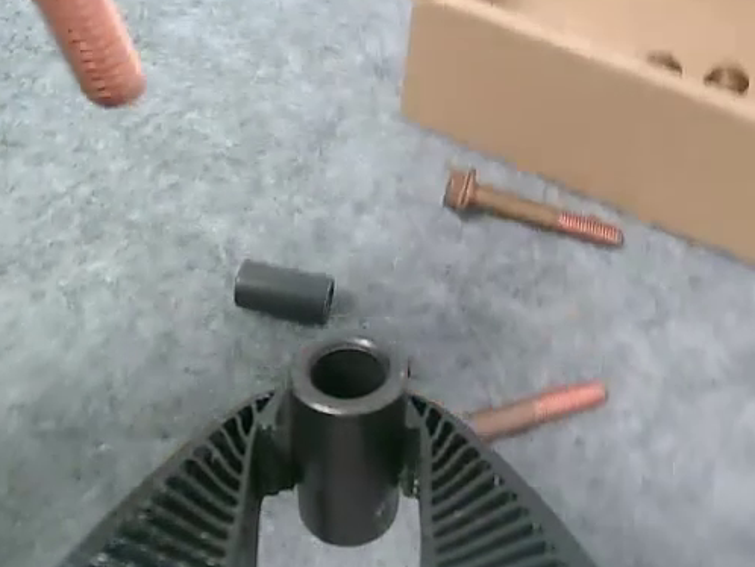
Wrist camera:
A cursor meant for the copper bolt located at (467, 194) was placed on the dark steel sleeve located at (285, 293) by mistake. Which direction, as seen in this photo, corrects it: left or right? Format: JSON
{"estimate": "right"}
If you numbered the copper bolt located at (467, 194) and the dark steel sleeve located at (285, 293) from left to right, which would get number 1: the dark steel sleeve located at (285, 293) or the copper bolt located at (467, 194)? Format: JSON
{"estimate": "the dark steel sleeve"}
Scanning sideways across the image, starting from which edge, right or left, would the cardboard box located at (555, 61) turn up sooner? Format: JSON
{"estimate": "right"}
